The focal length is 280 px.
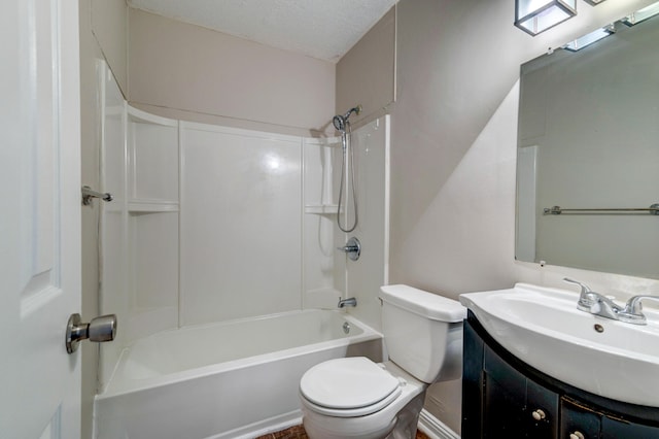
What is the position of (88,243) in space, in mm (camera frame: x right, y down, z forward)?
(-911, 91, 1074)

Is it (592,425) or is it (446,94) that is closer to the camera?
(592,425)

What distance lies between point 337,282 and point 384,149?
1.19 m

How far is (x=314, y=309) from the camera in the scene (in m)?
2.39

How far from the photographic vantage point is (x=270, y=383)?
1520 millimetres

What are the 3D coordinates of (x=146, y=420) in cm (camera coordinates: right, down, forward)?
(-82, 90, 128)

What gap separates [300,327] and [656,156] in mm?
2160

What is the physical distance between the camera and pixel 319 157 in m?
2.46

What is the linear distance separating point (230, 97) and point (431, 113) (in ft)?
4.83

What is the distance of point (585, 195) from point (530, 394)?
2.25ft

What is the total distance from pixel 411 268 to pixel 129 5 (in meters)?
2.40

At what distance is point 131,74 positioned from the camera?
1838 millimetres

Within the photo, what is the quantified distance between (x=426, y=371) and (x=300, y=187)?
1.62 meters

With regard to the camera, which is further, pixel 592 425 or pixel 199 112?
pixel 199 112

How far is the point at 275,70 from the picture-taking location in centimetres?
227

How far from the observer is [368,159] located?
2.05m

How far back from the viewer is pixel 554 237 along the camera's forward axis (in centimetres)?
106

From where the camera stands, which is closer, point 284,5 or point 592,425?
point 592,425

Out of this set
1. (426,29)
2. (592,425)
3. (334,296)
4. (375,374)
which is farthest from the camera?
(334,296)

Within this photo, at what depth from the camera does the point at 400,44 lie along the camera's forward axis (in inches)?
70.6

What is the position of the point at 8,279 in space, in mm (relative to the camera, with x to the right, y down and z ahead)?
(-387, 73, 344)

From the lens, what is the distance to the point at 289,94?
2336 mm

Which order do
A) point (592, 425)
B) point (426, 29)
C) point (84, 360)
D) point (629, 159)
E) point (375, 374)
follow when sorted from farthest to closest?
point (426, 29)
point (375, 374)
point (84, 360)
point (629, 159)
point (592, 425)
